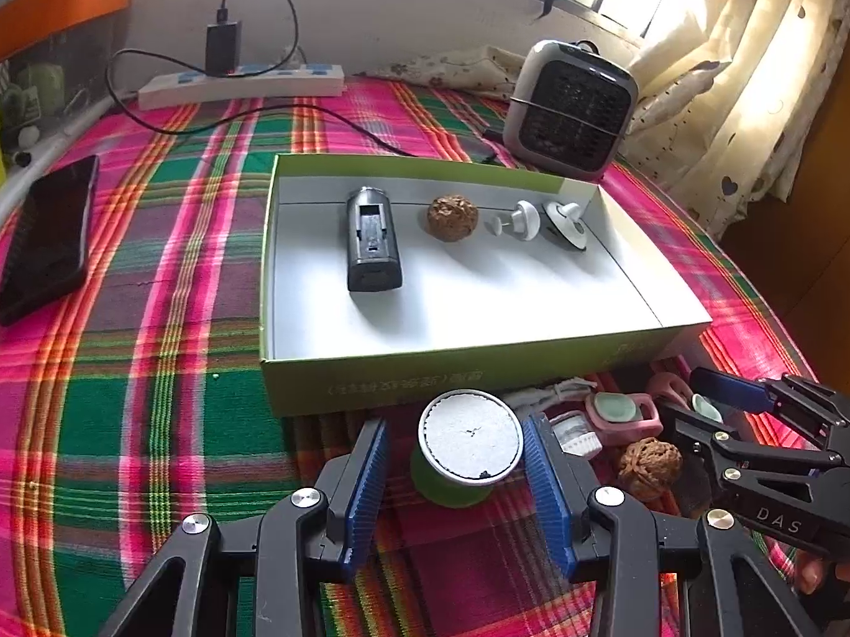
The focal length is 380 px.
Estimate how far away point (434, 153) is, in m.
0.32
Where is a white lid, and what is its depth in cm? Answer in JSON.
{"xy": [471, 437], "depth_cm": 10.3}
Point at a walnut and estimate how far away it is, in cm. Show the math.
Pixel: (453, 218)
Edges: (427, 218), (478, 218)
Apparent size = 478 - 427 = 51 px
Actual size: about 3.0 cm
Distance from the camera = focal length * actual size / apparent size = 380 * 3.0 / 51 = 22.4 cm
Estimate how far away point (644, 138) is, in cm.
71.4
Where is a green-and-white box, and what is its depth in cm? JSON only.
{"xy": [488, 311], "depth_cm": 19.8}
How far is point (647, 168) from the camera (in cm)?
72.3
